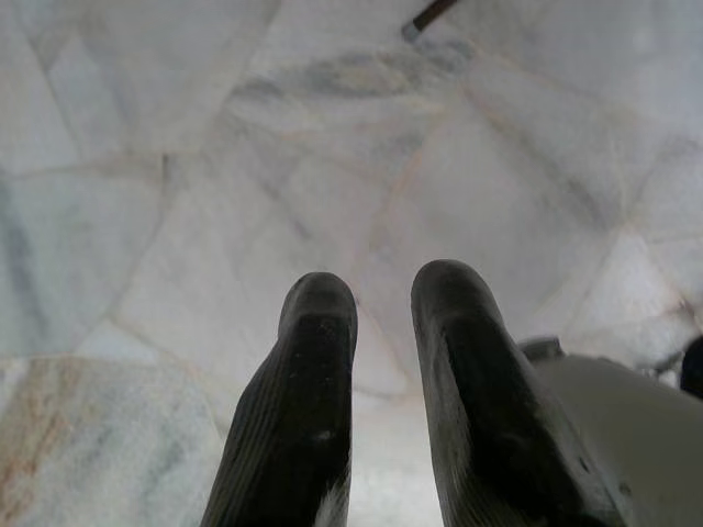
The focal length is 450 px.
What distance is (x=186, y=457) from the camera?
695 millimetres

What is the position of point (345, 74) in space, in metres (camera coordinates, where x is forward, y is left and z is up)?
(0.718, 0.014, 0.306)

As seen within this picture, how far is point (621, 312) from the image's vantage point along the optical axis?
2.035 feet

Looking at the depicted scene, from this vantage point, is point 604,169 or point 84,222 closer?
point 604,169

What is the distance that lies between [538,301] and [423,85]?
37.2 centimetres

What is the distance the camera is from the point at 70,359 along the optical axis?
74.8 cm

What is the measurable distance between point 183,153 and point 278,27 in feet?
0.880

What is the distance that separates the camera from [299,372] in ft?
0.207

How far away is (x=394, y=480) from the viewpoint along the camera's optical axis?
63.9 cm

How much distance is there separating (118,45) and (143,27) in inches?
2.28

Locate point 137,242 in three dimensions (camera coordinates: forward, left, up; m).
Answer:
(0.749, 0.362, 0.037)

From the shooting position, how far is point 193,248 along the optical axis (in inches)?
28.53

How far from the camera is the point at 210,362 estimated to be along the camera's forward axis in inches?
27.51

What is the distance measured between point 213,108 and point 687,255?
0.764m

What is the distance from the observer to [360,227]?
0.683 metres

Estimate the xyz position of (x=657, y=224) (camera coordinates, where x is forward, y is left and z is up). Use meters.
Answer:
(0.629, -0.430, 0.056)

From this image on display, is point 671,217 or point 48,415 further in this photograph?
point 48,415

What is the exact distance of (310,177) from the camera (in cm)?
70.6

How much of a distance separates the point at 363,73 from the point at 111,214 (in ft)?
1.609

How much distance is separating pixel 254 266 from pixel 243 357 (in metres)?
0.142
